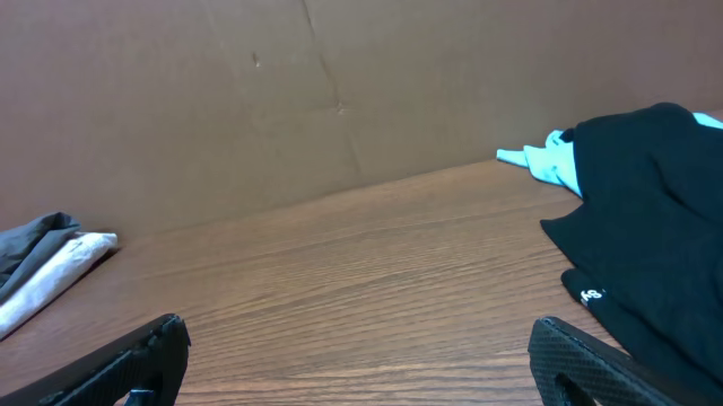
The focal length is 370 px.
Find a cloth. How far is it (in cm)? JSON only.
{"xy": [86, 247], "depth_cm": 65.3}
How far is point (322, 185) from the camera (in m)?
0.660
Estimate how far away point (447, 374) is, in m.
0.283
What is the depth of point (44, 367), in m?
0.444
